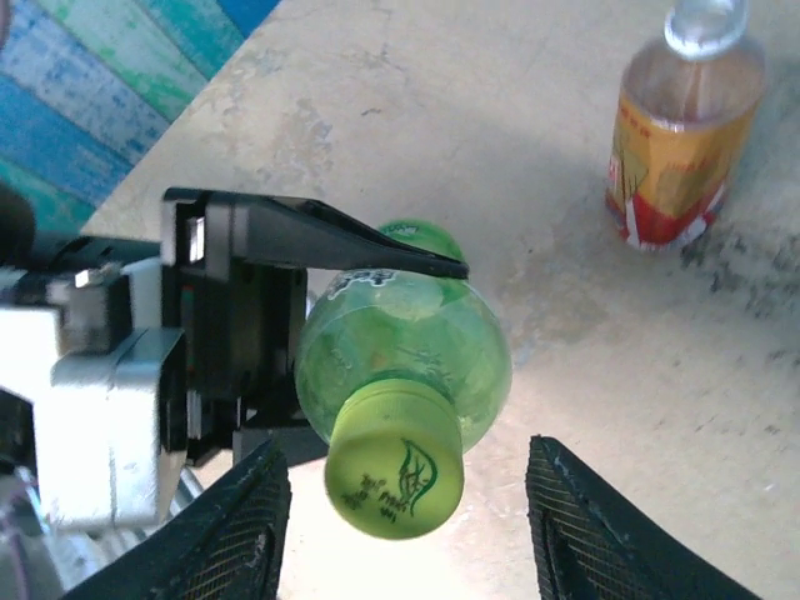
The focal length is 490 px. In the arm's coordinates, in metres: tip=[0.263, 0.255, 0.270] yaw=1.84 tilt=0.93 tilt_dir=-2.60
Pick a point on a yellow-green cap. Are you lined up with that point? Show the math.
Yellow-green cap: at (394, 469)
Spot straight below the gripper: (411, 464)
Gap right in the image ≈ -0.003 m
Gap up in the image ≈ 0.000 m
Image right, in the arm's axes = (cos(yaw), sin(yaw)) = (cos(1.84), sin(1.84)) = (-0.266, 0.964)
Image up, in the arm's axes = (-sin(yaw), cos(yaw)) = (-0.964, -0.266)
Move = gap right × image right + gap up × image up = -0.003 × (-0.266, 0.964) + 0.000 × (-0.964, -0.266) = (0.001, -0.003) m
New position = tip + move = (0.263, 0.255) + (0.001, -0.003) = (0.264, 0.252) m
Length of the move = √(0.001² + (-0.003)²) = 0.003 m
Lined up (within 0.02 m)? 0.003 < 0.02, so yes
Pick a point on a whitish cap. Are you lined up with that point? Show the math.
Whitish cap: at (704, 25)
Spot straight below the gripper: (411, 464)
Gap right in the image ≈ 0.106 m
Gap up in the image ≈ 0.184 m
Image right, in the arm's axes = (cos(yaw), sin(yaw)) = (cos(1.84), sin(1.84)) = (-0.266, 0.964)
Image up, in the arm's axes = (-sin(yaw), cos(yaw)) = (-0.964, -0.266)
Move = gap right × image right + gap up × image up = 0.106 × (-0.266, 0.964) + 0.184 × (-0.964, -0.266) = (-0.206, 0.053) m
New position = tip + move = (0.263, 0.255) + (-0.206, 0.053) = (0.057, 0.308) m
Length of the move = √((-0.206)² + 0.053²) = 0.213 m
Lined up (within 0.02 m)? 0.213 ≥ 0.02, so no
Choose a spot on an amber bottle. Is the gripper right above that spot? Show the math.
Amber bottle: at (675, 138)
Spot straight below the gripper: (411, 464)
Gap right in the image ≈ 0.095 m
Gap up in the image ≈ 0.161 m
Image right, in the arm's axes = (cos(yaw), sin(yaw)) = (cos(1.84), sin(1.84)) = (-0.266, 0.964)
Image up, in the arm's axes = (-sin(yaw), cos(yaw)) = (-0.964, -0.266)
Move = gap right × image right + gap up × image up = 0.095 × (-0.266, 0.964) + 0.161 × (-0.964, -0.266) = (-0.180, 0.049) m
New position = tip + move = (0.263, 0.255) + (-0.180, 0.049) = (0.083, 0.304) m
Length of the move = √((-0.180)² + 0.049²) = 0.187 m
Lined up (within 0.02 m)? 0.187 ≥ 0.02, so no
